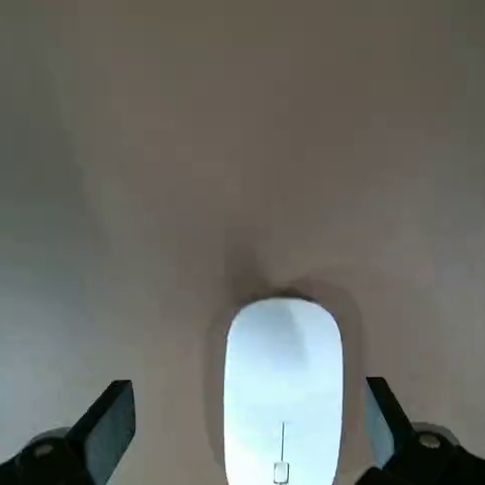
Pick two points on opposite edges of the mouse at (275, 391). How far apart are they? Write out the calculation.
True span ≈ 5.7 cm
Edge pixels: (224, 391), (343, 391)
Span in the image = 343 - 224 = 119 px
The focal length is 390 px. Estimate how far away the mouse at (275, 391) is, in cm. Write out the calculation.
Depth = focal length * true span / span in the image = 390 * 5.7 / 119 = 18.7 cm
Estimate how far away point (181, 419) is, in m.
0.211
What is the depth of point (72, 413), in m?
0.208
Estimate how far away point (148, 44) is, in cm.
18.5
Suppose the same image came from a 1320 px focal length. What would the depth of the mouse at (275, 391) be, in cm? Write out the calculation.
Depth = focal length * true span / span in the image = 1320 * 5.7 / 119 = 63.2 cm
